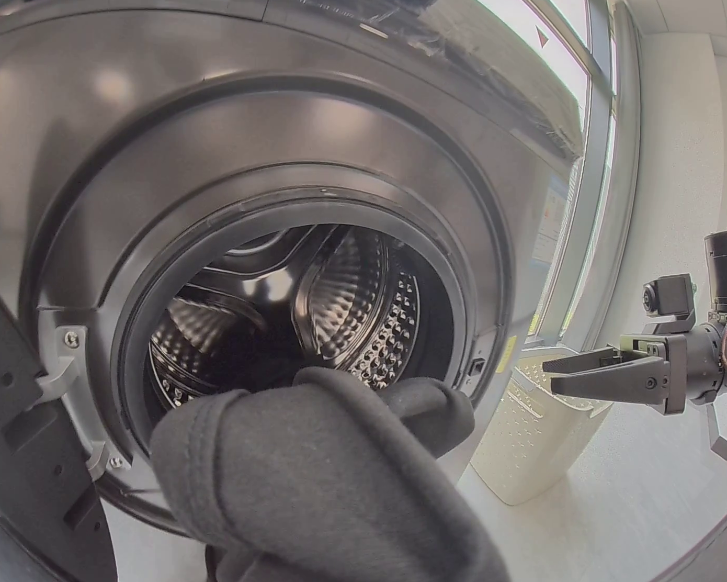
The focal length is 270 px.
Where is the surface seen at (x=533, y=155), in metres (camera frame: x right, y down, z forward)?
(0.169, -0.136, 0.228)

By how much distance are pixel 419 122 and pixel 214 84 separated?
0.428 feet

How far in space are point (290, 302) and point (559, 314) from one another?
191.5 cm

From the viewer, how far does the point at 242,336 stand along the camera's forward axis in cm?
46.1

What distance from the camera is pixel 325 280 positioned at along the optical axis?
0.519 metres

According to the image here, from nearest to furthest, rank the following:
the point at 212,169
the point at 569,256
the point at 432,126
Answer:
the point at 212,169 < the point at 432,126 < the point at 569,256

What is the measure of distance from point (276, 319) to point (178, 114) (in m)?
0.387

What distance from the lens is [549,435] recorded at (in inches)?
18.13

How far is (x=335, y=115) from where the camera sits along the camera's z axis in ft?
0.481

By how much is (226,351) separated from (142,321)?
364 millimetres

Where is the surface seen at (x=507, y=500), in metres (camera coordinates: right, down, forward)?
(0.368, 0.530, 0.529)

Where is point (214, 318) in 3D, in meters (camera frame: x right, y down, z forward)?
(-0.259, 0.046, 0.436)

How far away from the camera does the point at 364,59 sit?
0.136 m

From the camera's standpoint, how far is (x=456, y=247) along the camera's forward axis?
0.749 ft

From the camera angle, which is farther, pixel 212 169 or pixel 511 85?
pixel 511 85

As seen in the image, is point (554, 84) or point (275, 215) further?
point (554, 84)

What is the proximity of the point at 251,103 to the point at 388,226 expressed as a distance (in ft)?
0.383

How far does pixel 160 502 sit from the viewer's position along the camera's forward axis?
0.562 ft

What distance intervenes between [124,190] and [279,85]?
10.1 cm

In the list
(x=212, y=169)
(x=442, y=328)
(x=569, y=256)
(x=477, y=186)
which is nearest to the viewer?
(x=212, y=169)

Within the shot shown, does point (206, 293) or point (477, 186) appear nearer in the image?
point (477, 186)

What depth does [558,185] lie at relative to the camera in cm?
26.6

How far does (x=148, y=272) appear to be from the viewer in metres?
0.127
